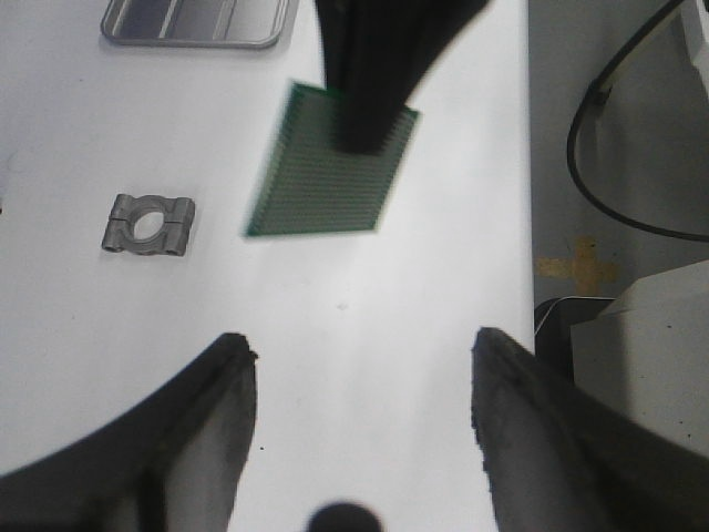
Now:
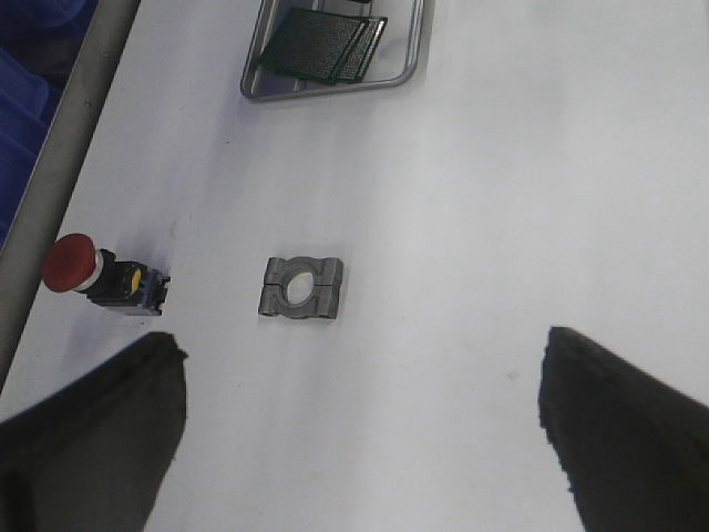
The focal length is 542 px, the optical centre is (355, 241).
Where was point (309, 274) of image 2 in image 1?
[159, 213]
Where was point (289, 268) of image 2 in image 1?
[138, 206]
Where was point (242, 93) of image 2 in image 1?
[101, 33]
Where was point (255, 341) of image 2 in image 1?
[95, 275]
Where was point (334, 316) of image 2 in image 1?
[181, 253]
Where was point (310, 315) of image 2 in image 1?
[157, 250]
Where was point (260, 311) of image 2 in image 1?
[104, 245]
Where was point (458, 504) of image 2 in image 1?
[284, 416]
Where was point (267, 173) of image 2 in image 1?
[122, 114]
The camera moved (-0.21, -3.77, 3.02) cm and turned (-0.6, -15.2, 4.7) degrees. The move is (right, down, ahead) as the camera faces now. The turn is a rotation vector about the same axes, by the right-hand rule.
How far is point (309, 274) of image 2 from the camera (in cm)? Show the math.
Same point in image 1: (159, 213)
Lens distortion: small
With the camera's turn undone = (159, 213) rotated by (0.6, 15.2, -4.7) degrees = (309, 219)
Shift in y = 219 - 274 = -55 px
Pixels from centre = 219 - 241 = -22 px
Depth = (focal length * move down - pixels from centre * move ahead) / shift = (542 * (-3.77) - (-22) * 3.02) / (-55) = (-2043.34 - (-66.44)) / (-55) = -1976.9 / (-55) = 35.9 cm
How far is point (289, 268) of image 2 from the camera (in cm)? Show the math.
Same point in image 1: (138, 206)
Lens distortion: small
With the camera's turn undone = (138, 206) rotated by (0.6, 15.2, -4.7) degrees = (290, 214)
Shift in y = 214 - 268 = -54 px
Pixels from centre = 214 - 241 = -27 px
Depth = (focal length * move down - pixels from centre * move ahead) / shift = (542 * (-3.77) - (-27) * 3.02) / (-54) = (-2043.34 - (-81.54)) / (-54) = -1961.8 / (-54) = 36.3 cm
